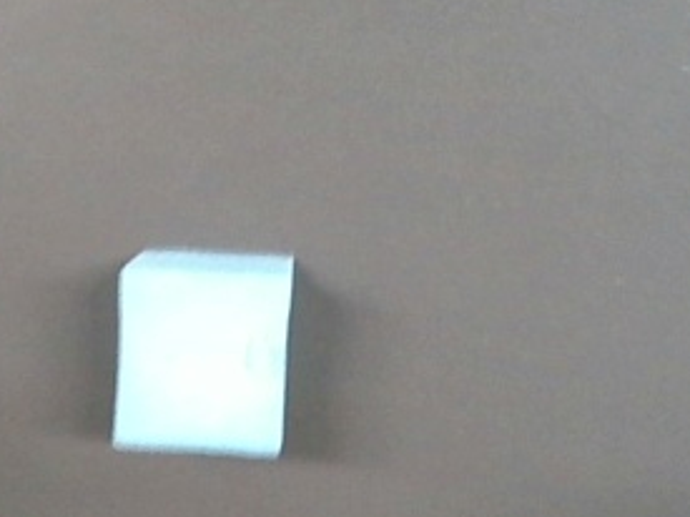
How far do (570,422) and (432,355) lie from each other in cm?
6.0

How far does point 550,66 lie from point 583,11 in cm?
2.2

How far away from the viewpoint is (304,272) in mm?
381

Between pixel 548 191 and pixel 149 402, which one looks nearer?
pixel 149 402

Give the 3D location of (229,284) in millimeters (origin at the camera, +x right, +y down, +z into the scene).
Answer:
(-38, 9, 320)

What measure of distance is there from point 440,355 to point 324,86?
11.2cm

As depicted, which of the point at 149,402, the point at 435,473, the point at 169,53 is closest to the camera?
the point at 149,402

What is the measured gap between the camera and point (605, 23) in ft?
1.25

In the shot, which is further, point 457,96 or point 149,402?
point 457,96

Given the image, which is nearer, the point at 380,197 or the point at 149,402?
the point at 149,402

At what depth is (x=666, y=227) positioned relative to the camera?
0.39 metres

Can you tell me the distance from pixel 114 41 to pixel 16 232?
82mm

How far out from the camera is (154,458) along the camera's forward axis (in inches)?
15.10

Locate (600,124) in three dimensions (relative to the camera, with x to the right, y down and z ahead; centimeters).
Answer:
(9.1, -4.8, 38.4)

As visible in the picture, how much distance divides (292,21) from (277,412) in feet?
0.48

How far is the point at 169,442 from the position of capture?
0.32 meters

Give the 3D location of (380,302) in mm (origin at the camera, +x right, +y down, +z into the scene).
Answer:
(12, 17, 385)

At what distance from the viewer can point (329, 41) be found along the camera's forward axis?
1.222 ft

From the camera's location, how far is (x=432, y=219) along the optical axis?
1.256 feet

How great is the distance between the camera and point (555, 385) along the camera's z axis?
1.291 feet

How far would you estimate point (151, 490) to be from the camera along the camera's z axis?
38.5cm

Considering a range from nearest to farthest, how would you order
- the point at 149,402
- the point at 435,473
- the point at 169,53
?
the point at 149,402 < the point at 169,53 < the point at 435,473

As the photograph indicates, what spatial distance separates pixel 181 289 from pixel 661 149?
7.38 inches
